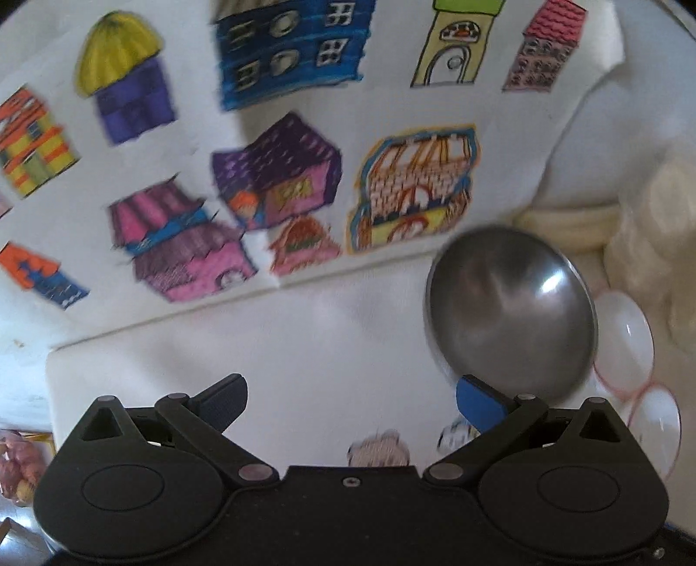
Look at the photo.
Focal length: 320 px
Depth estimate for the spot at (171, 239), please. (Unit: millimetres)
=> approx. 159 mm
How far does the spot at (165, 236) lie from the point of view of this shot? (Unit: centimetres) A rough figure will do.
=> approx. 15 cm
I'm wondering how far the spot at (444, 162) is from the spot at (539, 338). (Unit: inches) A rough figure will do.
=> approx. 5 in
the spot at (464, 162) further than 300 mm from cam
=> no
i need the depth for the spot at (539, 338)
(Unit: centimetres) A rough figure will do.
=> approx. 19 cm
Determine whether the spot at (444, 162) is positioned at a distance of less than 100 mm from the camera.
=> no
